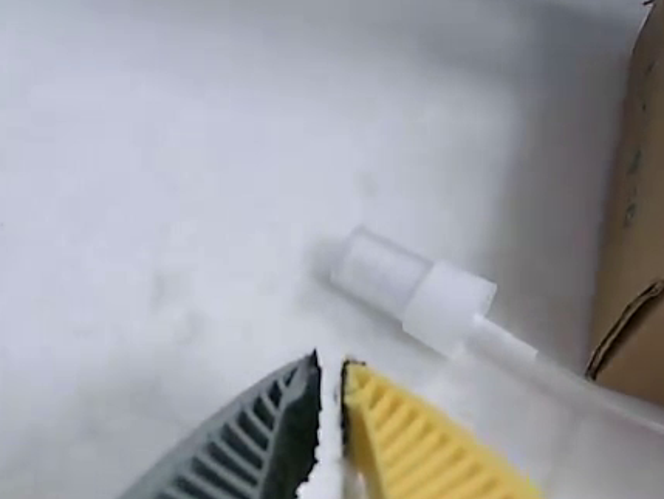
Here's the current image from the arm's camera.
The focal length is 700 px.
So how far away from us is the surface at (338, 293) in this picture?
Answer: The camera is 20.5 centimeters from the surface at (338, 293).
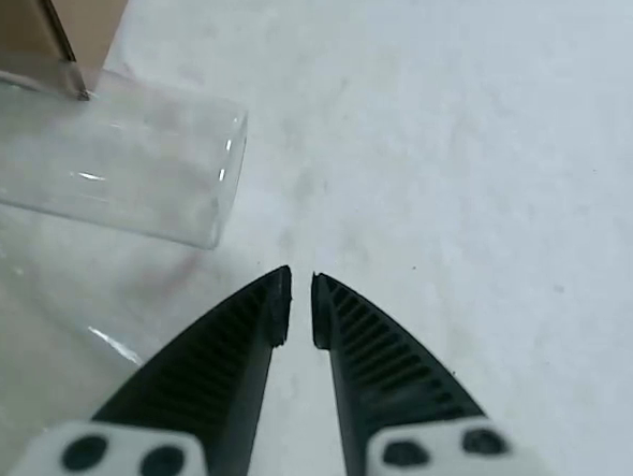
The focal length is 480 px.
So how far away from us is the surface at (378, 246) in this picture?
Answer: The camera is 18.4 centimeters from the surface at (378, 246).
